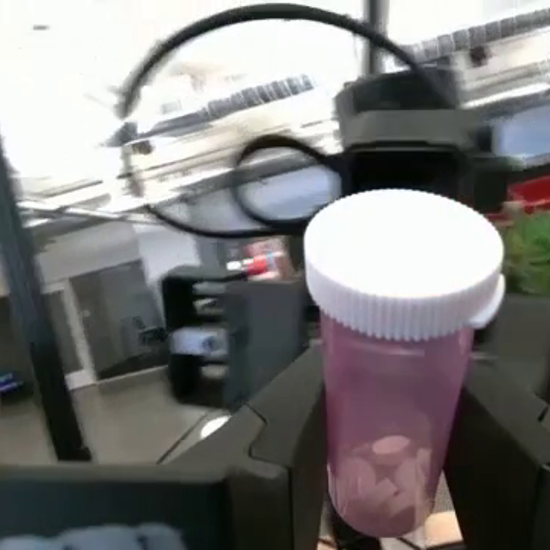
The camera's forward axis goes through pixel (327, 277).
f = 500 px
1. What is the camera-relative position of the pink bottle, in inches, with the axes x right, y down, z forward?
(0.4, 0.1, 2.4)
